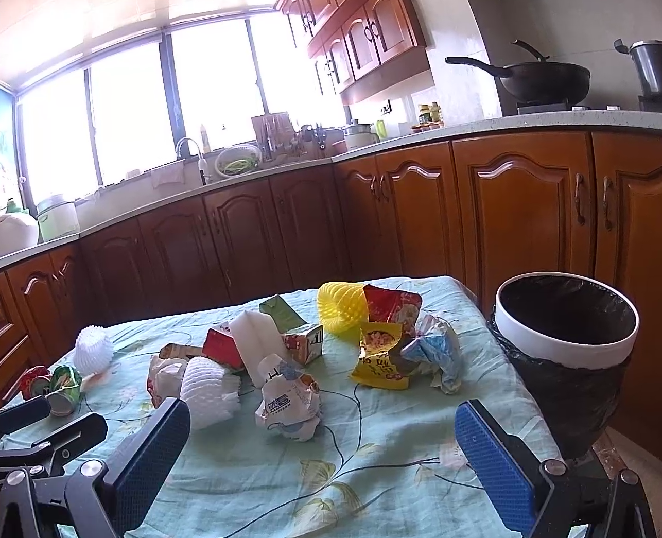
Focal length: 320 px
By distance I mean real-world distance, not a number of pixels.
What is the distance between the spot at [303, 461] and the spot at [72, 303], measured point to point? around 54.9 in
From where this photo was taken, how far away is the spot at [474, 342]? around 12.8 in
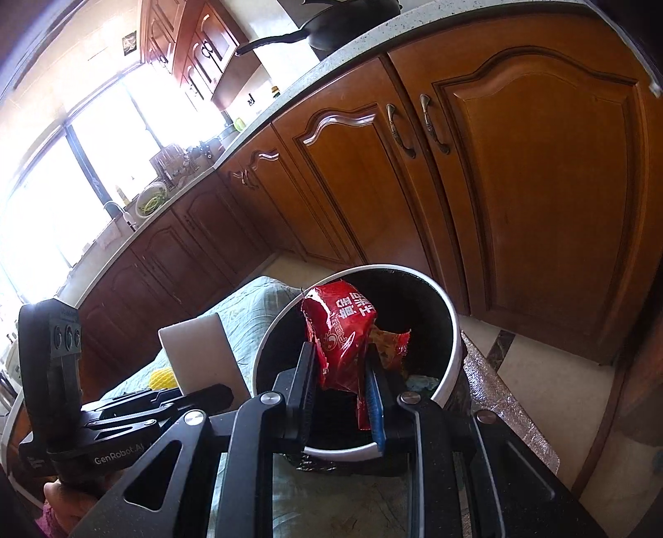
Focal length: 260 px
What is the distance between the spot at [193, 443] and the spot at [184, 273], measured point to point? around 63.7 in
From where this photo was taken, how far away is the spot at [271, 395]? around 3.1 in
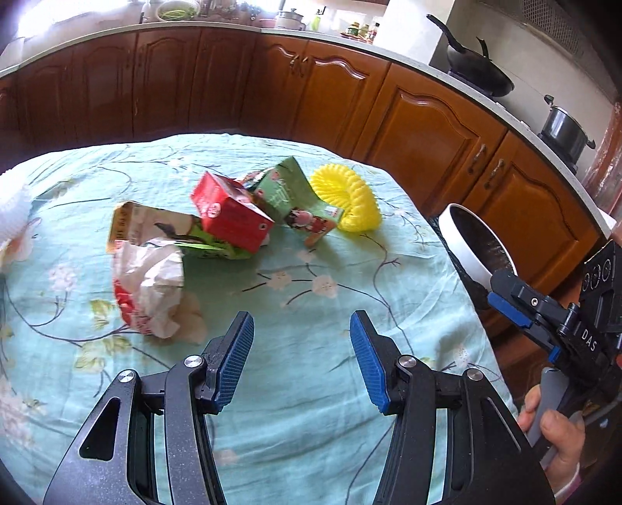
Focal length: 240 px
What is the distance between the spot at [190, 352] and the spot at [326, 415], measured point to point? around 4.2 in
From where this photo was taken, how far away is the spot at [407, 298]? around 9.3 in
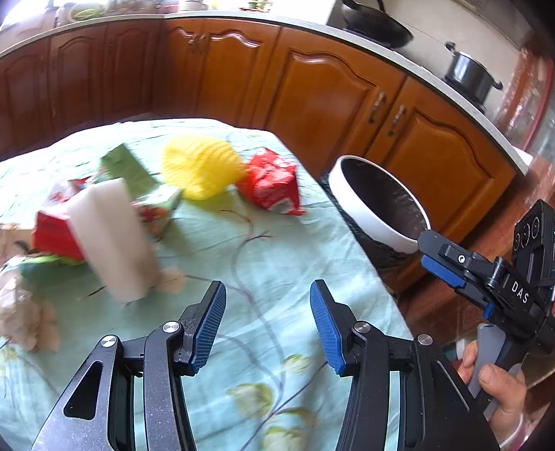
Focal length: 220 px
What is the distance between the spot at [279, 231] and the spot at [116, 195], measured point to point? around 6.5 in
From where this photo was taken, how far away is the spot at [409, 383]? around 2.1 in
